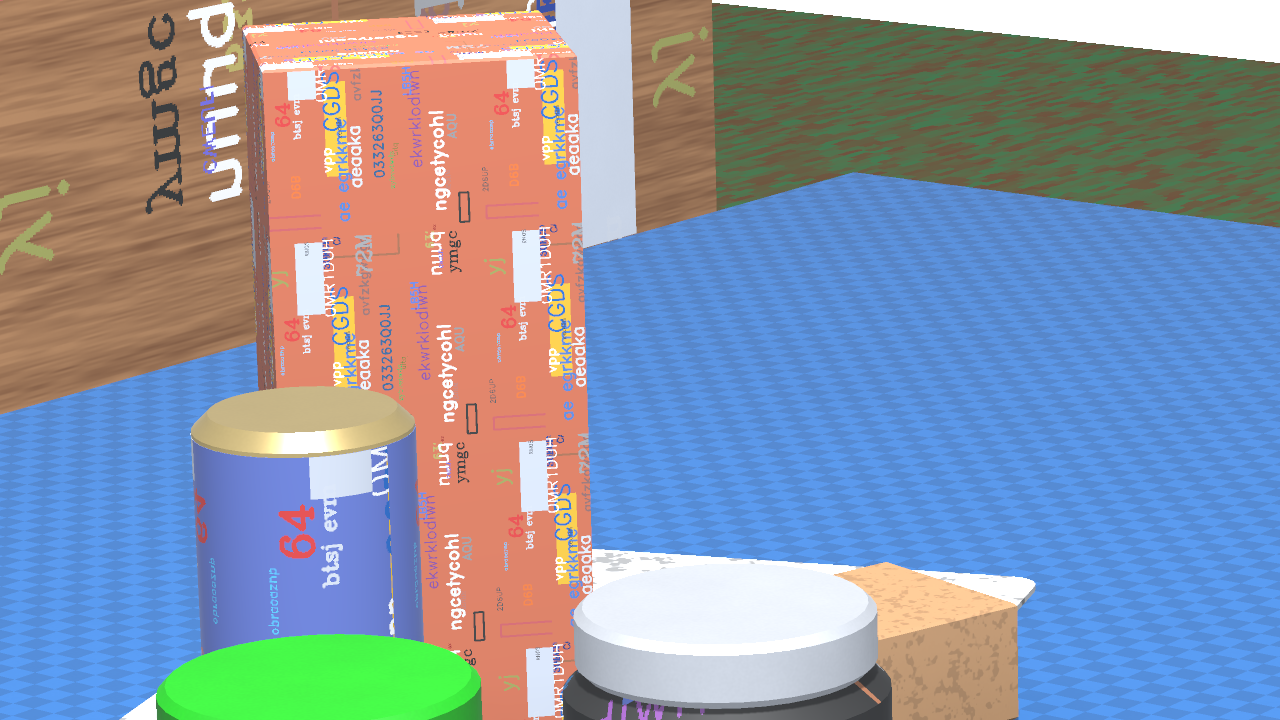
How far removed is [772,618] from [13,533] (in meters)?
0.515

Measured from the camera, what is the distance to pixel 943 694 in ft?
4.432

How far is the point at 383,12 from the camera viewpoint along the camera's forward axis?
1999 millimetres

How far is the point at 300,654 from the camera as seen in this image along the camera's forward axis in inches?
43.17

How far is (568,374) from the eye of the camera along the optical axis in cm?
127.6

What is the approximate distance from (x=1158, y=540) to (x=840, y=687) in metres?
0.438

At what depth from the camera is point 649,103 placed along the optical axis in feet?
7.018

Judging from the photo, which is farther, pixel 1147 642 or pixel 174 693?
pixel 1147 642

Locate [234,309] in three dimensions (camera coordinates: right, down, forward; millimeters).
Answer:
(-159, -20, 1954)

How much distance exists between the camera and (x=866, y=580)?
1.387 meters

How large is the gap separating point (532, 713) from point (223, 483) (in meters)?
0.162

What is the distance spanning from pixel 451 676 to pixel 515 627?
21.1 cm

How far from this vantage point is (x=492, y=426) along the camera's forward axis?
127.6 centimetres

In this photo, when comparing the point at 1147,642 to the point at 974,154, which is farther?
the point at 974,154

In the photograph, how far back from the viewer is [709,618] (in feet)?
3.713

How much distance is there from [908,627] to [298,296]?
19.9 cm

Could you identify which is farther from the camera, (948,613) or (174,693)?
(948,613)

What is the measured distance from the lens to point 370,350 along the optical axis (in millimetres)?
1266

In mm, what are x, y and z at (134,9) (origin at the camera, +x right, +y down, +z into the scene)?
(-191, -133, 1889)

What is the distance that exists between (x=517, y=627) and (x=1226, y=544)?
33.0 cm

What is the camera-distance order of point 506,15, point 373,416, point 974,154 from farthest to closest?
point 974,154 → point 506,15 → point 373,416

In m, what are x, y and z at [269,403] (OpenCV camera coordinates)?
(-0.088, 0.010, 1.185)

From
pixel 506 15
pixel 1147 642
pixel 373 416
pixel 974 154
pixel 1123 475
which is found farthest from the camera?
pixel 974 154
